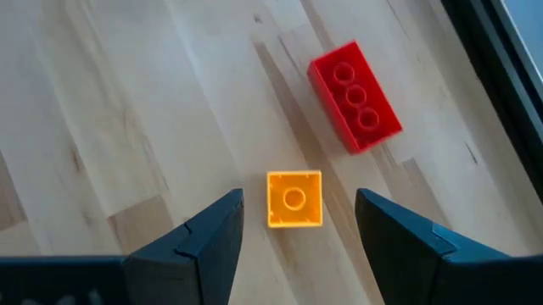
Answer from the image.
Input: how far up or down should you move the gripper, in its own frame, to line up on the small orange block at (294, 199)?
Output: down: 27 mm
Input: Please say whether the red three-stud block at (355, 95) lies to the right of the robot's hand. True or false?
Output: true
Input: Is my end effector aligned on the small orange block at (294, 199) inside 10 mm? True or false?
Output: false
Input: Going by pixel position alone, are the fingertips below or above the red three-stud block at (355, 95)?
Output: below
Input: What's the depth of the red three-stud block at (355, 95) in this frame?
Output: 171 mm
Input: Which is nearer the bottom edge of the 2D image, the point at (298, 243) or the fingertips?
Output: the point at (298, 243)
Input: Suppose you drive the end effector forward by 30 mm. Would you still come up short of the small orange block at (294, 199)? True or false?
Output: true
